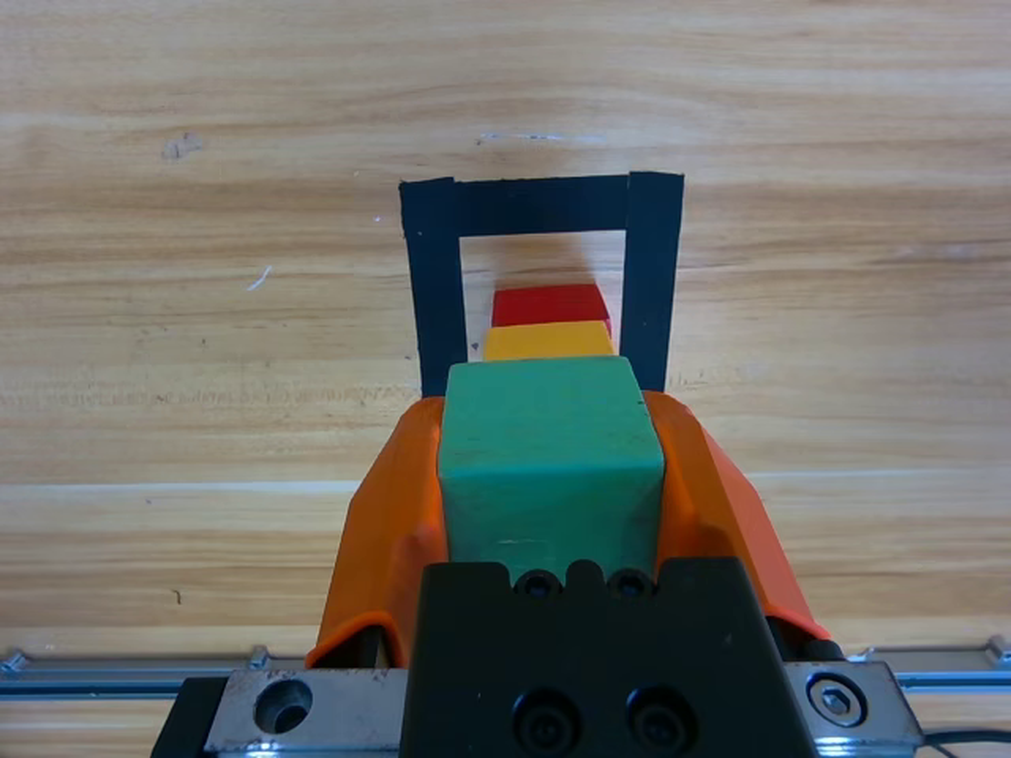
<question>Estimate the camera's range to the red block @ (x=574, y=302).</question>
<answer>8.8 inches</answer>
